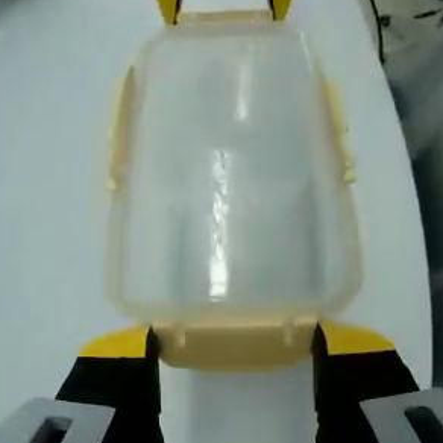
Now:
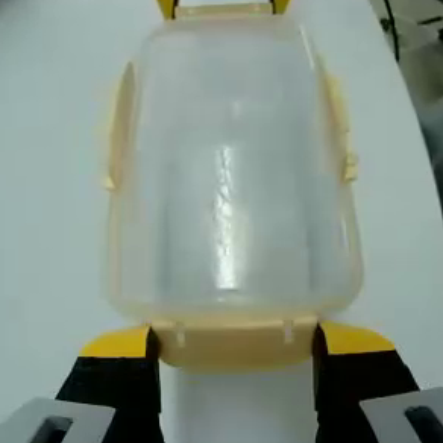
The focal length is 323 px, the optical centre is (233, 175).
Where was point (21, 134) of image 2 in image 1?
[57, 93]
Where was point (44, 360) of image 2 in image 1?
[67, 271]
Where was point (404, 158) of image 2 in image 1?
[372, 108]
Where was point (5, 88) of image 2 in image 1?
[40, 60]
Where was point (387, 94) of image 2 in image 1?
[360, 61]
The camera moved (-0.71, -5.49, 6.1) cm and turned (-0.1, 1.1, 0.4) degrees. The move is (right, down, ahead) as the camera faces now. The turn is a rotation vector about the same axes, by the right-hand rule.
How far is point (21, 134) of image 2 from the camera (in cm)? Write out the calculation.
Same point in image 1: (57, 93)
Lens distortion: too large to triangulate
Depth ≈ 26.3 cm
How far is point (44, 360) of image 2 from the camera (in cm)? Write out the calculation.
Same point in image 1: (67, 271)
Lens distortion: too large to triangulate
Depth ≈ 18.3 cm
